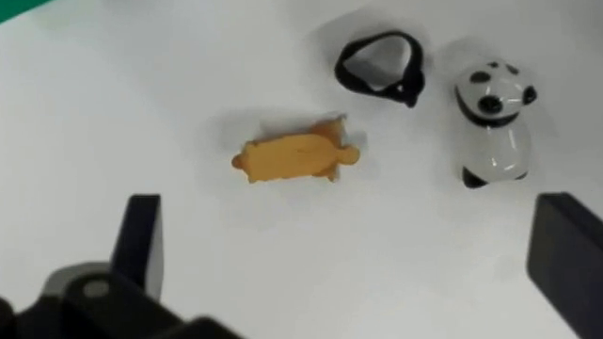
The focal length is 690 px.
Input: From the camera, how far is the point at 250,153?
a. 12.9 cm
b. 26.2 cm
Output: b.
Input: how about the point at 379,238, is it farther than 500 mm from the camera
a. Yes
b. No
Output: b.
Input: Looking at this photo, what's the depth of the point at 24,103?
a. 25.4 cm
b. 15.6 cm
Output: a.
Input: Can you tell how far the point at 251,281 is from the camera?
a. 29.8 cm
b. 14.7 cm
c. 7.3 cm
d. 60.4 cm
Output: a.
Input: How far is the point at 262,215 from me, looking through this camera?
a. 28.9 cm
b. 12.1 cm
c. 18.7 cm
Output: a.
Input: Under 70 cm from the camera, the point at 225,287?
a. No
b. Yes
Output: b.
